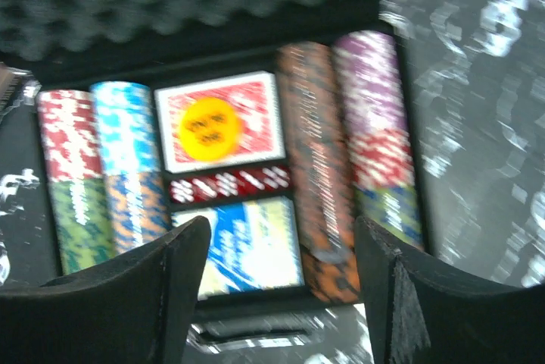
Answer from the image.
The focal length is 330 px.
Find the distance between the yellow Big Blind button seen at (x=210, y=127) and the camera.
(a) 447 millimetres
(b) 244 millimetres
b
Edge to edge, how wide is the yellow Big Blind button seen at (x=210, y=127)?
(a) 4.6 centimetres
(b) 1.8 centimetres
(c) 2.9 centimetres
a
